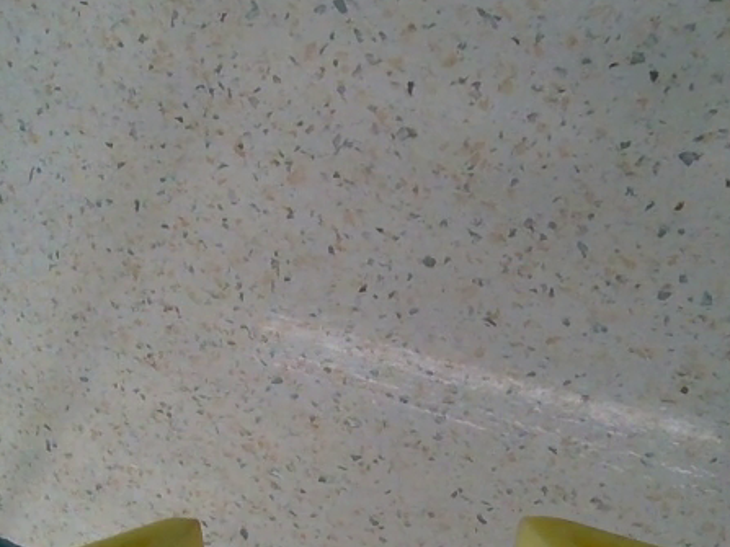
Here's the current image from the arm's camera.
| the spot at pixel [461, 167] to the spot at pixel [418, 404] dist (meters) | 0.075 |
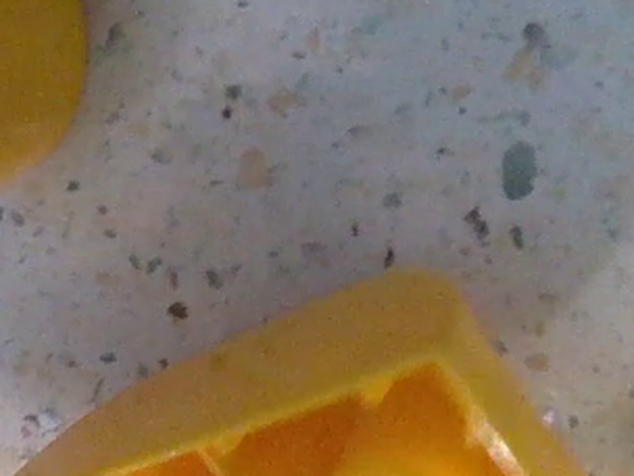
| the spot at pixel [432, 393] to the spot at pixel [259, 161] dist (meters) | 0.030 |
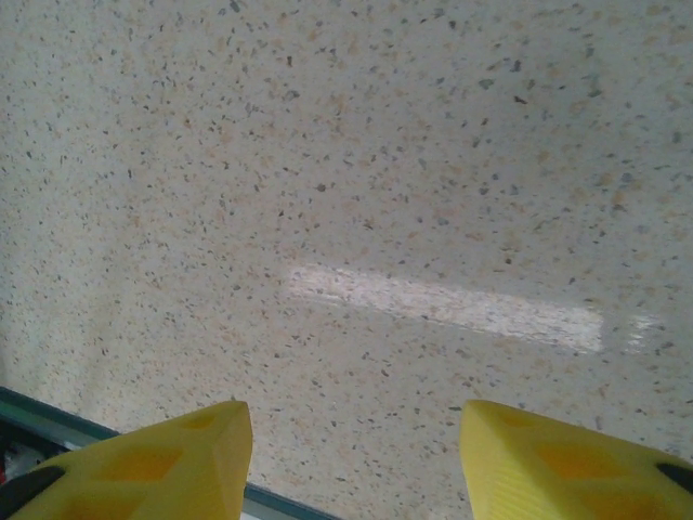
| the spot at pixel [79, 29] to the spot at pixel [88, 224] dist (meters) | 0.097 |
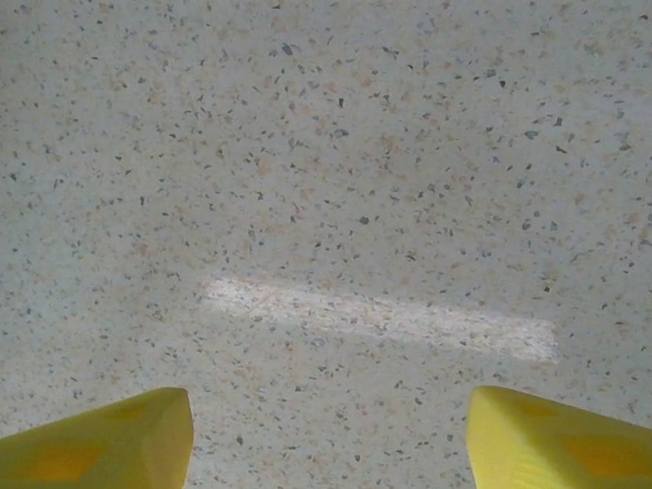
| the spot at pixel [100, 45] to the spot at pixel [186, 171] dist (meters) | 0.065 |
